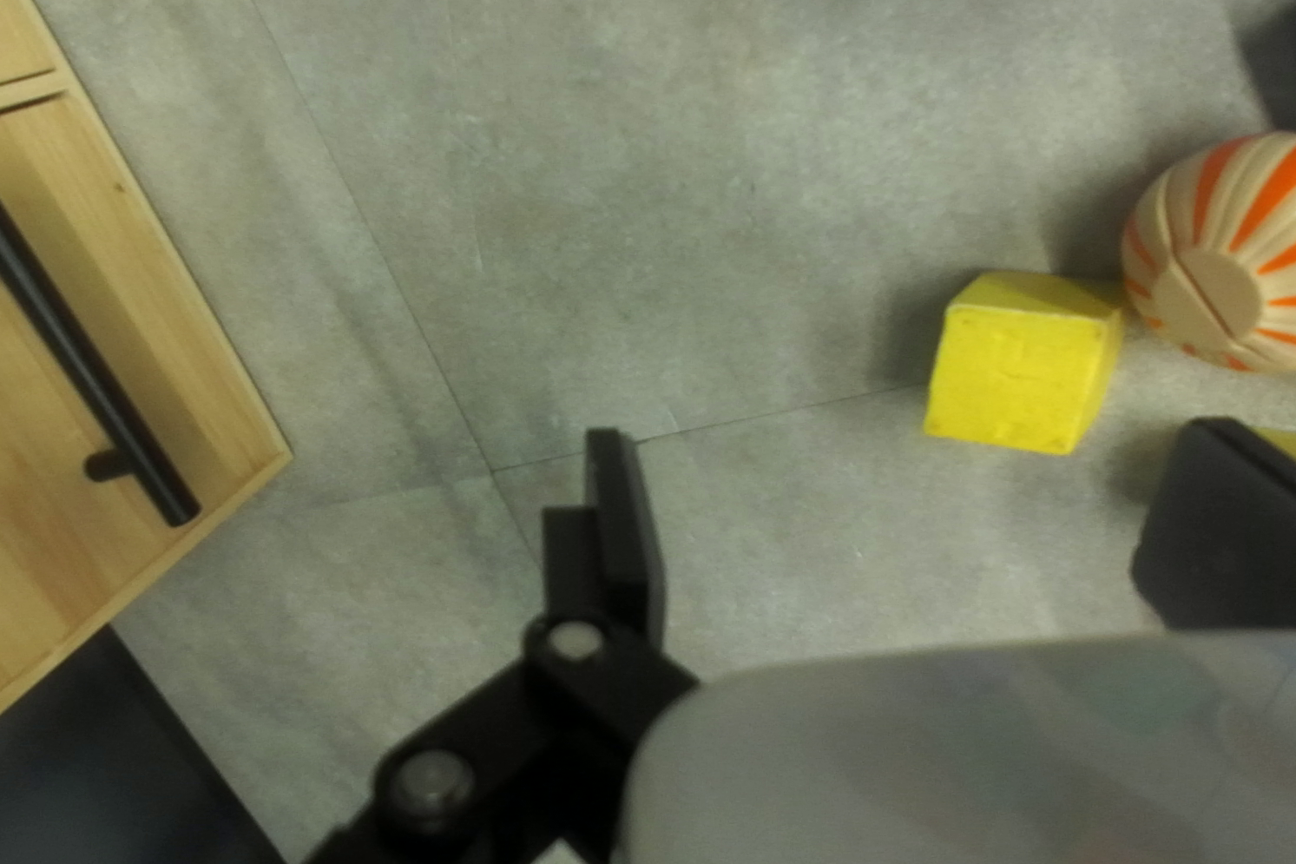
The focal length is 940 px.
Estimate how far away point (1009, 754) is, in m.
0.07
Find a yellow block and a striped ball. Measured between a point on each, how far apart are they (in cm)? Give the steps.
Yellow block: pixel (1022, 361), depth ≈ 24.1 cm
Striped ball: pixel (1257, 257), depth ≈ 19.4 cm
Offset in the image plane ≈ 3.1 cm
Depth offset = 24.1 - 19.4 = 4.7 cm
Total distance = √(offset in the image plane² + depth offset²) = √(3.1² + 4.7²) = 5.6 cm
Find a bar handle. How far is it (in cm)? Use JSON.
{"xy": [67, 343], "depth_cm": 28.7}
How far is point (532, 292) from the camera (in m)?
0.32
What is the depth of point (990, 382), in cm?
24.7
